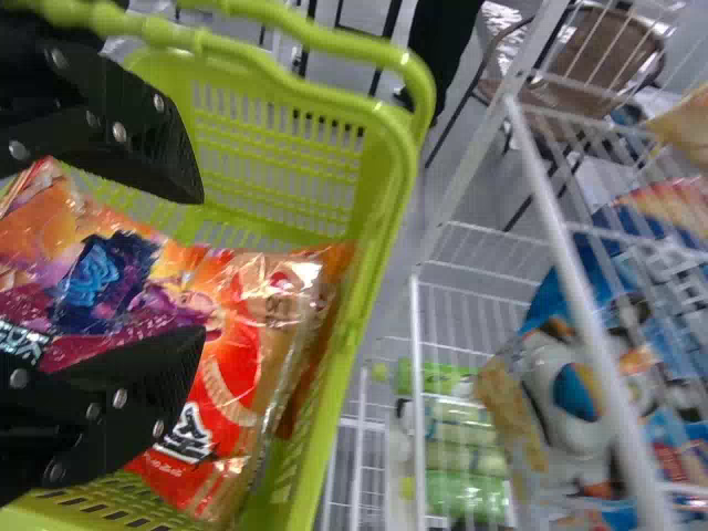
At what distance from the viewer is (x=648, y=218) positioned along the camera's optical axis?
383mm

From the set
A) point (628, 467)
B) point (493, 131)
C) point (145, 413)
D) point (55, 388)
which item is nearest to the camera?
point (55, 388)

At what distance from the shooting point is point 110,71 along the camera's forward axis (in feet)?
0.378

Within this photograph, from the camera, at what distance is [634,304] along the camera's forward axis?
1.223 ft

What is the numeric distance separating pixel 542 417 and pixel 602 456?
0.218 feet

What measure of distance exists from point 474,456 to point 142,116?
68.9 centimetres

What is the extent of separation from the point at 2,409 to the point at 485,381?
1.590ft

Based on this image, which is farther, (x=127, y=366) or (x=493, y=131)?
(x=493, y=131)

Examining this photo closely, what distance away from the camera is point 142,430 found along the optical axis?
5.08 inches

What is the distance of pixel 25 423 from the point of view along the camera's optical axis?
0.340 ft

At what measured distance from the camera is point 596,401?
37.0 centimetres

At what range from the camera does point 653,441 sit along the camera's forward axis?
0.333 meters

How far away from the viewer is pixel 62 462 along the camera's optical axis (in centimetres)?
10.2

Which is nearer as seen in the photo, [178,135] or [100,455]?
[100,455]

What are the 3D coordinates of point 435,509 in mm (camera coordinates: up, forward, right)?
(-368, 644, 113)

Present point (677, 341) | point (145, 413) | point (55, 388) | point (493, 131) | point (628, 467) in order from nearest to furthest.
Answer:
point (55, 388), point (145, 413), point (628, 467), point (677, 341), point (493, 131)

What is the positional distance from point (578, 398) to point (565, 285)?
0.190 metres

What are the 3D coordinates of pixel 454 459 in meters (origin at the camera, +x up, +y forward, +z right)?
(-0.306, 0.673, 0.148)

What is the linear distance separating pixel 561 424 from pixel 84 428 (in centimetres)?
39.3

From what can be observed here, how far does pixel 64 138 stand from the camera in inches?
4.13

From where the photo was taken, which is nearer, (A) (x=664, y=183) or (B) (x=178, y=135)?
(B) (x=178, y=135)

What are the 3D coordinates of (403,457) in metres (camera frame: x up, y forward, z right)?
(-0.318, 0.709, 0.072)
